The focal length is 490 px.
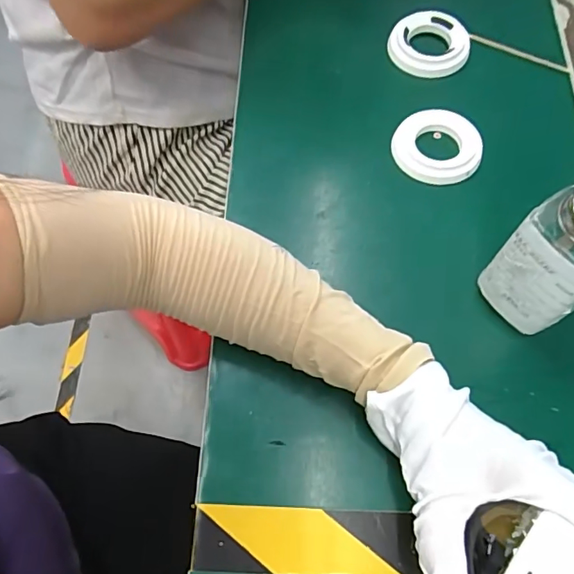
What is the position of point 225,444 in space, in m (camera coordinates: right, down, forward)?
(-0.040, 0.104, 0.313)

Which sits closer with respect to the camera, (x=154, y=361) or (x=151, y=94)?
(x=151, y=94)

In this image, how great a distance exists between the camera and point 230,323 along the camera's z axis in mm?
313

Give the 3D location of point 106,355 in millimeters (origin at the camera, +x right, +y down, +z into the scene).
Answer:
(-431, 168, 1162)

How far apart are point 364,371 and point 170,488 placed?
297 millimetres

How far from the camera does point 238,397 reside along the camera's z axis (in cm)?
32.5

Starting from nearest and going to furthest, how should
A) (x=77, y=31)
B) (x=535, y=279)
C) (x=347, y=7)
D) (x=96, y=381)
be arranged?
1. (x=535, y=279)
2. (x=77, y=31)
3. (x=347, y=7)
4. (x=96, y=381)

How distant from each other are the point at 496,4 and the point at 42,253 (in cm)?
49.4

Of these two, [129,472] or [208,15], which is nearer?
[129,472]

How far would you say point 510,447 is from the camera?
0.247 metres

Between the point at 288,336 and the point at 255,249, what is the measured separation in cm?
5.8

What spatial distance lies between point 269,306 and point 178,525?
29.1 centimetres

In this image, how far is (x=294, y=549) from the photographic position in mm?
281

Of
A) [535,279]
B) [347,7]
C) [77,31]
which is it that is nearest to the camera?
[535,279]

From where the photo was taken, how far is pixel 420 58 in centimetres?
48.0

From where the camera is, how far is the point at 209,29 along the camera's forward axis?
1.919 ft

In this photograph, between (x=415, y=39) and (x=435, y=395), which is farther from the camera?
(x=415, y=39)

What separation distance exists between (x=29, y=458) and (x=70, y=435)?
43 mm

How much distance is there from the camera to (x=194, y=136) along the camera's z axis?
646mm

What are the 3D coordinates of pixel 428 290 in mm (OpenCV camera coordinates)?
(107, 5, 373)

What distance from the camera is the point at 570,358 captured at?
34.0 centimetres

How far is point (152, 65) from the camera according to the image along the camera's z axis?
567 mm

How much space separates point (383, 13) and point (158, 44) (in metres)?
0.234
